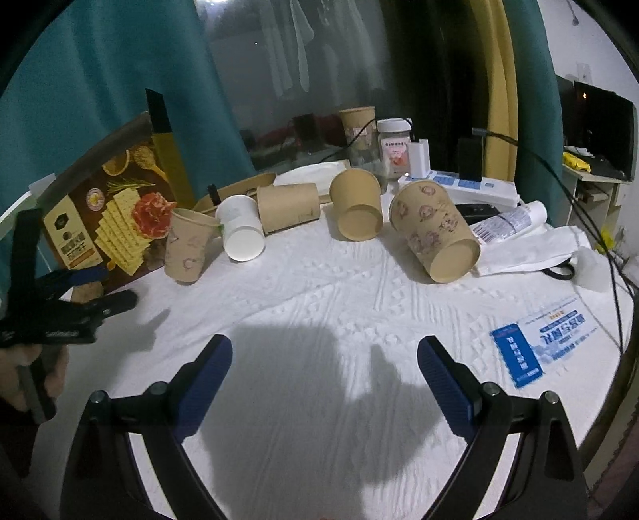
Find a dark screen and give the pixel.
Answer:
(602, 128)

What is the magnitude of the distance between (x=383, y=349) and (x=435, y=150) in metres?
0.929

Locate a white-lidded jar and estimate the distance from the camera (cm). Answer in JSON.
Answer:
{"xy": [395, 144], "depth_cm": 38.1}

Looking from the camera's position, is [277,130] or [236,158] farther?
[277,130]

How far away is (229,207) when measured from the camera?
0.323m

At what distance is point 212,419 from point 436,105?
3.458 ft

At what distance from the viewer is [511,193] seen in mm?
268

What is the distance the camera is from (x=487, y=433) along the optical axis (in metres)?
0.047

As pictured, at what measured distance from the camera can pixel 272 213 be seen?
12.79 inches

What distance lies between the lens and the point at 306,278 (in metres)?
0.265

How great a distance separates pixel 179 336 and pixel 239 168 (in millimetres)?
347

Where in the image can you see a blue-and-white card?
[547, 340]

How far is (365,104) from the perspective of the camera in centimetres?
93.9

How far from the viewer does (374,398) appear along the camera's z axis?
14.7 cm

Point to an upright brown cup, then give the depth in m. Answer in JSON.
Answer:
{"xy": [359, 128], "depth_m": 0.411}

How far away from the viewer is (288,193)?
1.079ft

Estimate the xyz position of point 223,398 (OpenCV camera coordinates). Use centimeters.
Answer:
(-8.1, 10.5, 16.7)

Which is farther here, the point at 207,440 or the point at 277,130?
the point at 277,130

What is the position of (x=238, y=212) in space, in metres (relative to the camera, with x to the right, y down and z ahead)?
(-0.115, -0.075, 0.311)

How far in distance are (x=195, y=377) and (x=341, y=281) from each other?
0.189 m

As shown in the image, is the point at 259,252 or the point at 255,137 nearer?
the point at 259,252
